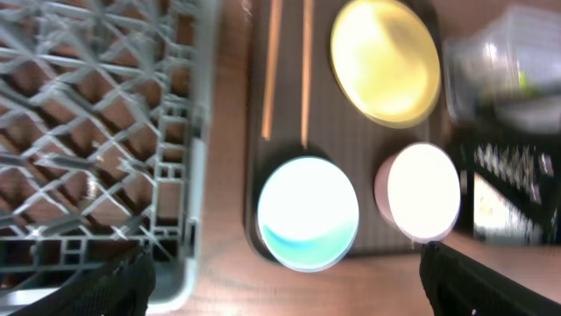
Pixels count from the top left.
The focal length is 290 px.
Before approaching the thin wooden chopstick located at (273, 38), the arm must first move one centimetre to the left and five centimetres up.
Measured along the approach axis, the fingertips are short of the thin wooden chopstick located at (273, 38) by thirty-three centimetres.
